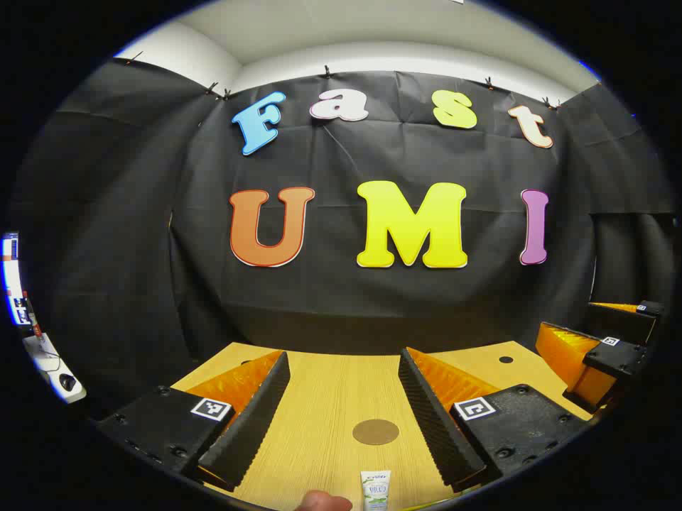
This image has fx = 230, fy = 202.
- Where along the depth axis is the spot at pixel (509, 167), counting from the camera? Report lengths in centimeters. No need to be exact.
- Close to 61 centimeters.
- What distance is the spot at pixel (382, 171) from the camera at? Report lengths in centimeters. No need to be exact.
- I'd estimate 66 centimeters.
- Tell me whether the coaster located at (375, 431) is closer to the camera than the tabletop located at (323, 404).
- Yep.
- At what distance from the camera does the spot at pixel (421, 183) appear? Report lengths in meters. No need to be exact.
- Its depth is about 0.64 meters.
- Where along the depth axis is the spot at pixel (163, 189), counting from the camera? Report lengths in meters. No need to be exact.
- I'd say 0.57 meters.
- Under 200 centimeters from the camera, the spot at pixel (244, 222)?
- Yep.
